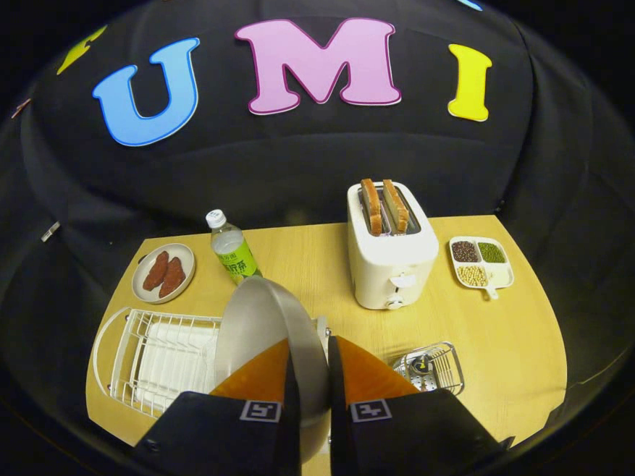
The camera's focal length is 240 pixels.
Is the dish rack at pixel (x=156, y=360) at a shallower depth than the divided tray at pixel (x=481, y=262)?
yes
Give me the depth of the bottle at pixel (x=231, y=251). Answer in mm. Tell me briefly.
365 mm.
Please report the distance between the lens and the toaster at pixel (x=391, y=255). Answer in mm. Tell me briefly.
Around 310 mm.
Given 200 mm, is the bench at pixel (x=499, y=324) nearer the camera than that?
no
